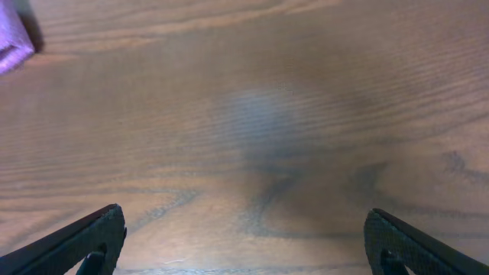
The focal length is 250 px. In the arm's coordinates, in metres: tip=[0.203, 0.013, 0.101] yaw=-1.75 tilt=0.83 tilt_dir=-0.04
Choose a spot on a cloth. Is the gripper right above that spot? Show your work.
Cloth: at (16, 44)
Where the gripper would land: (263, 232)
Offset right in the picture ~ -0.283 m
Offset up in the picture ~ 0.202 m
Picture right, in the arm's axes = (cos(yaw), sin(yaw)) = (cos(-1.75), sin(-1.75)) = (-0.178, -0.984)
Picture up, in the arm's axes = (-sin(yaw), cos(yaw)) = (0.984, -0.178)
Move = offset right * picture right + offset up * picture up = -0.283 * (-0.178, -0.984) + 0.202 * (0.984, -0.178) = (0.249, 0.243) m
Target = tip + move = (0.203, 0.013) + (0.249, 0.243) = (0.452, 0.256) m
Distance to move = sqrt(0.249**2 + 0.243**2) = 0.348 m
Lined up (within 0.02 m)? 0.348 >= 0.02, so no
